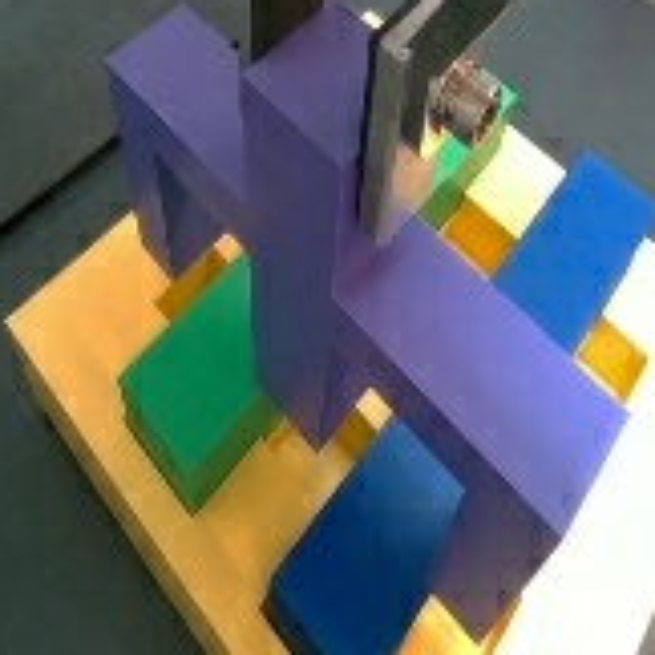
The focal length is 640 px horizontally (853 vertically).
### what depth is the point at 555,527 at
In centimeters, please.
~13.5 cm

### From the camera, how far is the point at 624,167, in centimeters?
~40.1 cm

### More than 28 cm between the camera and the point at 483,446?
no

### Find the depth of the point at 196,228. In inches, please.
~9.0 in

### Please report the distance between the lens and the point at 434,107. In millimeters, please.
~114 mm

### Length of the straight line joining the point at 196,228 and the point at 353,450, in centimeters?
~9.2 cm

